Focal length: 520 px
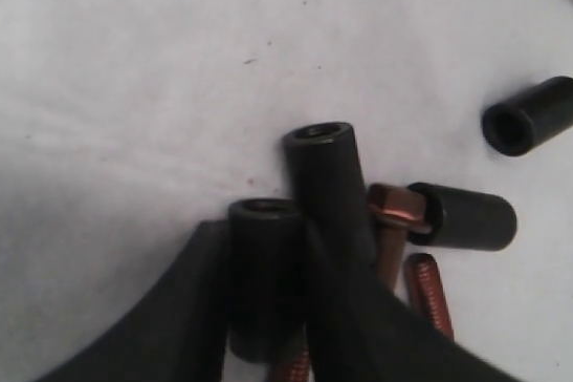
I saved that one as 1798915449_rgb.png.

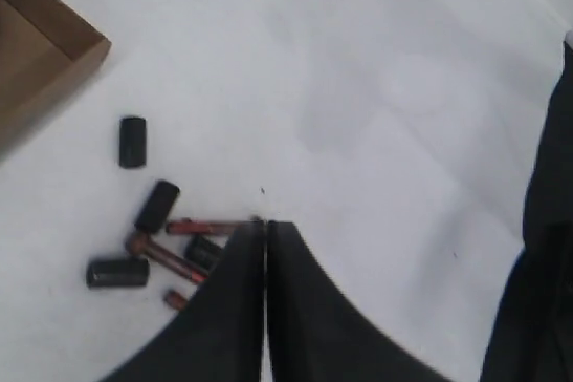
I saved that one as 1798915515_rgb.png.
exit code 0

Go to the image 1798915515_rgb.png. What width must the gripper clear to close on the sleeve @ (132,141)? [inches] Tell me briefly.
Around 0.7 inches across.
